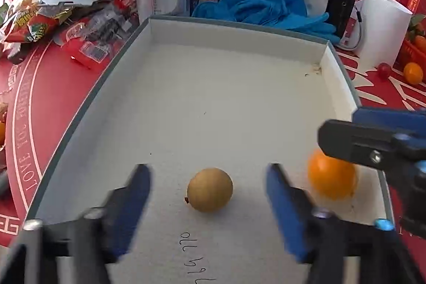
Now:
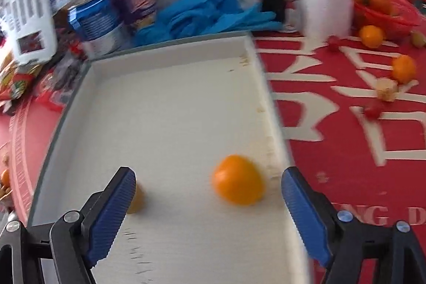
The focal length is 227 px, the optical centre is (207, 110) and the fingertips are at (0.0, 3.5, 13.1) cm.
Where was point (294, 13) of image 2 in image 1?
[352, 33]
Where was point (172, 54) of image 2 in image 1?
[242, 38]
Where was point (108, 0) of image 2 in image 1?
out of view
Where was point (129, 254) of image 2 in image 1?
[186, 267]
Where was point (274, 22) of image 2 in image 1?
[334, 36]
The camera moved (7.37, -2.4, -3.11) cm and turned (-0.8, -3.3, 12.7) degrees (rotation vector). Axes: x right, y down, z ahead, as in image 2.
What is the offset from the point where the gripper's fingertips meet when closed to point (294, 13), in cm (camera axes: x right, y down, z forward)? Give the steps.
In image 1: (352, 33)
Lens distortion: too large to triangulate
Depth ≈ 28.2 cm
Right of the camera ≈ 12.3 cm
Down from the camera ≈ -13.6 cm
From the fingertips = (right, down, depth) − fingertips = (12.3, -13.6, 28.2) − (0.0, 3.5, 13.1) = (12.3, -17.1, 15.1) cm
Between the fingers? no
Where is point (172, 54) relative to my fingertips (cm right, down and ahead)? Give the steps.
In image 1: (242, 38)
Lens distortion: small
Without the rotation = (242, 38) rotated by (0.8, 3.3, -12.7) degrees = (238, 26)
Parallax in x = 238 − 172 = 66 px
Pixels from centre = 238 − 207 = 31 px
Depth = (focal length × move right − pixels from centre × move ahead) ÷ parallax = (227 × 7.37 − 31 × (-3.11)) ÷ 66 = (1672.99 − (-96.41)) ÷ 66 = 1769.4 ÷ 66 = 26.8 cm
Right of the camera ≈ -4.3 cm
Down from the camera ≈ -6.8 cm
From the fingertips = (right, down, depth) − fingertips = (-4.3, -6.8, 26.8) − (0.0, 3.5, 13.1) = (-4.3, -10.3, 13.7) cm
Between the fingers? no
